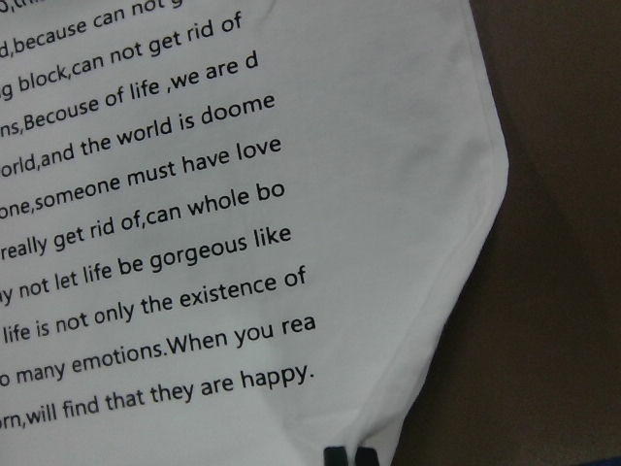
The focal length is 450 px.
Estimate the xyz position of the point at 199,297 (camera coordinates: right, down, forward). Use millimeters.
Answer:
(-57, 33, 227)

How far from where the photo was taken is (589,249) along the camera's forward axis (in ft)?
0.66

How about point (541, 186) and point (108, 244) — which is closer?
point (541, 186)

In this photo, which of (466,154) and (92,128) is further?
(92,128)

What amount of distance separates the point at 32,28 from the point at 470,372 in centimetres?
29.3

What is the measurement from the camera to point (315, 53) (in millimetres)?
224

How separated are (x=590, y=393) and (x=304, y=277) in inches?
5.43

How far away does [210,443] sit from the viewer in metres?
0.22

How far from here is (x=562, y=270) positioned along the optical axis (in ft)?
0.66

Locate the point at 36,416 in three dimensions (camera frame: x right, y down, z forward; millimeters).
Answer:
(-147, 98, 238)

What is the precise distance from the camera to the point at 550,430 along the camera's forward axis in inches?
7.84

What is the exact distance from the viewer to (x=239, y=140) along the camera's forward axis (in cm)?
22.8

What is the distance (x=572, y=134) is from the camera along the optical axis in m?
0.20

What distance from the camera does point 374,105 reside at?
219mm

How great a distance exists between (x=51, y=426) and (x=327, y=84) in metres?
0.23

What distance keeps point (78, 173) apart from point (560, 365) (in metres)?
0.26

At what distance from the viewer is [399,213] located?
0.702ft

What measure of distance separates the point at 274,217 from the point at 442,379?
11.0cm

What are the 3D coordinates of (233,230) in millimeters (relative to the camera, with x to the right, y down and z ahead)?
(-39, -1, 226)

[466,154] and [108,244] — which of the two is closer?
[466,154]

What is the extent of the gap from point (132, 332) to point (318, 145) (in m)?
0.14
